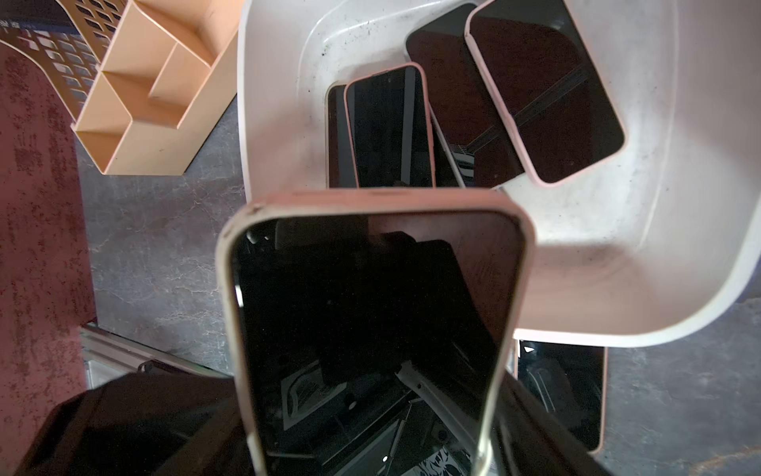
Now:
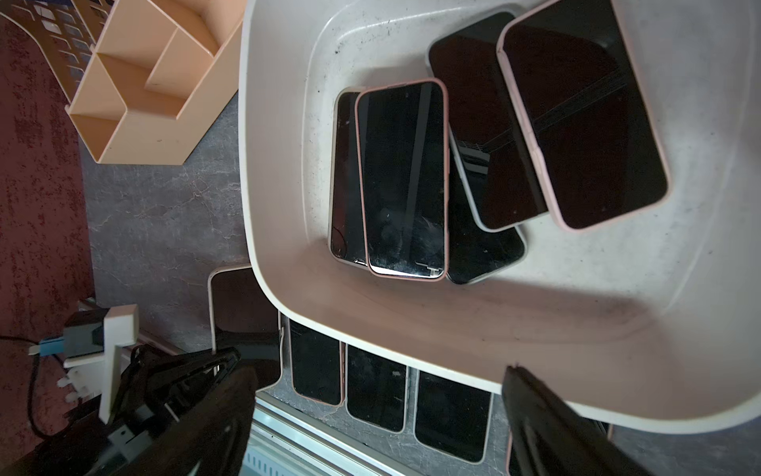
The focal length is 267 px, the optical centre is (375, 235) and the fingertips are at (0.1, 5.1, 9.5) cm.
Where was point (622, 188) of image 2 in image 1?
[588, 150]
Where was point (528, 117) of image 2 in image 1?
[497, 89]
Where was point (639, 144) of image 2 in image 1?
[598, 110]
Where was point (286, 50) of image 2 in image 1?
[278, 53]
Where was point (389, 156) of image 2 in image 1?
[377, 138]
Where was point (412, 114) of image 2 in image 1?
[397, 98]
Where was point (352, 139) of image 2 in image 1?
[342, 127]
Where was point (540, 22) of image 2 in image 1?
[499, 12]
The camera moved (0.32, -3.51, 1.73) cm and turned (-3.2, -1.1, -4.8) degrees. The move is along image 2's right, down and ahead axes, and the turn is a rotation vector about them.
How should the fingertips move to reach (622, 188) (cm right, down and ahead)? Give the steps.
Match in image 1: (588, 150)
Lens distortion: small, but non-square pixels can throw off triangulation
Depth ≈ 19.0 cm
Right of the camera ≈ 17.6 cm
Down from the camera ≈ -3.1 cm
Offset = (right, down, depth) − fingertips = (17.6, -3.1, 19.0) − (0.1, 5.1, 9.5) = (17.5, -8.2, 9.5) cm
Between the fingers? no
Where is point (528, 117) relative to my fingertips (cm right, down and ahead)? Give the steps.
Match in image 1: (497, 89)
Lens distortion: small, but non-square pixels can throw off triangulation
Depth ≈ 20.0 cm
Right of the camera ≈ 11.4 cm
Down from the camera ≈ -8.2 cm
Offset = (right, down, depth) − fingertips = (11.4, -8.2, 20.0) − (0.1, 5.1, 9.5) = (11.3, -13.3, 10.5) cm
Between the fingers? no
